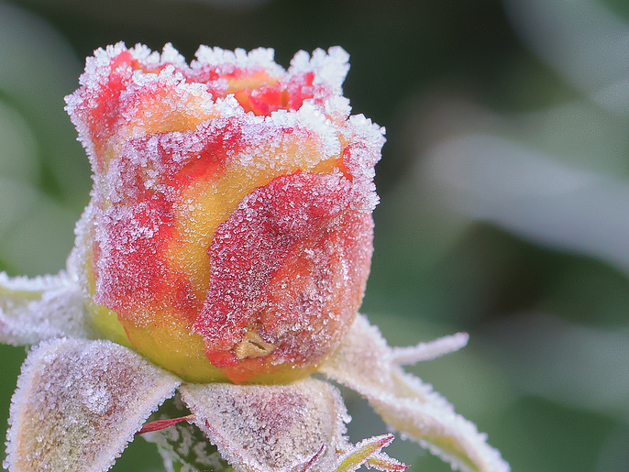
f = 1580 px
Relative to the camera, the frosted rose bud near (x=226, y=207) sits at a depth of 119 millimetres.
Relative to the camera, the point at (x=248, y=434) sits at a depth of 120 millimetres.
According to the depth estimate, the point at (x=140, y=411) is 121 millimetres from the camera.
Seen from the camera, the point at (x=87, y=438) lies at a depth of 121 millimetres.
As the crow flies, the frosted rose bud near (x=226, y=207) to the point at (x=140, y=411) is 17 millimetres.
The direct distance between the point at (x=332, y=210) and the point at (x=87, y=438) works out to 26 millimetres.
